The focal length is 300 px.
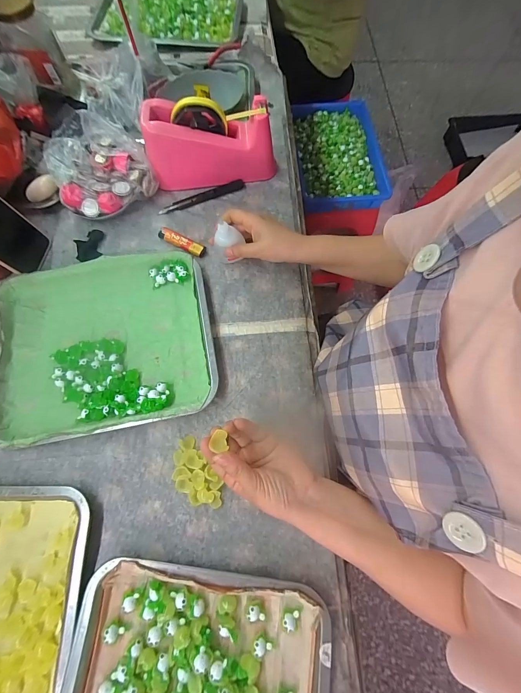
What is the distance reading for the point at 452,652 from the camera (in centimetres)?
24.7

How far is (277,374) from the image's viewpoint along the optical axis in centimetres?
41.3

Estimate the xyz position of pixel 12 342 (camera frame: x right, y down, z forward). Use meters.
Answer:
(-0.352, -0.008, 0.410)

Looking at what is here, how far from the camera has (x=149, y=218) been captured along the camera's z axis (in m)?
0.477

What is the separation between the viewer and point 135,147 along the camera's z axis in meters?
0.436

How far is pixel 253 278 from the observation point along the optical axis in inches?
17.94

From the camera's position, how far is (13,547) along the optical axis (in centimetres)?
34.5

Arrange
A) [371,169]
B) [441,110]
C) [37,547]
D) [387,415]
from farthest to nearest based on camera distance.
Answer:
1. [441,110]
2. [371,169]
3. [37,547]
4. [387,415]

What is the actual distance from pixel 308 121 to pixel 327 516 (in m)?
0.987

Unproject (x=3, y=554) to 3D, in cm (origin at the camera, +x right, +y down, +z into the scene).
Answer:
(-29.8, 24.0, 34.2)

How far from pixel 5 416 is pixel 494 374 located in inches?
20.48

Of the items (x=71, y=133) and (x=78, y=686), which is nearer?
(x=78, y=686)

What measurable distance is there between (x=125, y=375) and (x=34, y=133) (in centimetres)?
45.5

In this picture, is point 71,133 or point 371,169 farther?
point 371,169

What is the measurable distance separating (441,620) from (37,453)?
47.3 centimetres

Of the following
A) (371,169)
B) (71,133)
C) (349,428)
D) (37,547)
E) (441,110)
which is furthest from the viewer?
(441,110)

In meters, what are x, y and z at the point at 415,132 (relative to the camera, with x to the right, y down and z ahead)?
(0.756, -1.054, 1.444)

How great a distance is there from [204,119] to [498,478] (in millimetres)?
519

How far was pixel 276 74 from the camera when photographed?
539 mm

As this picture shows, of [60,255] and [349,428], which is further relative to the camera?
[60,255]

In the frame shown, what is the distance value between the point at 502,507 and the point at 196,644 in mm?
325

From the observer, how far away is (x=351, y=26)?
0.783 m

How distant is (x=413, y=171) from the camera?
940mm
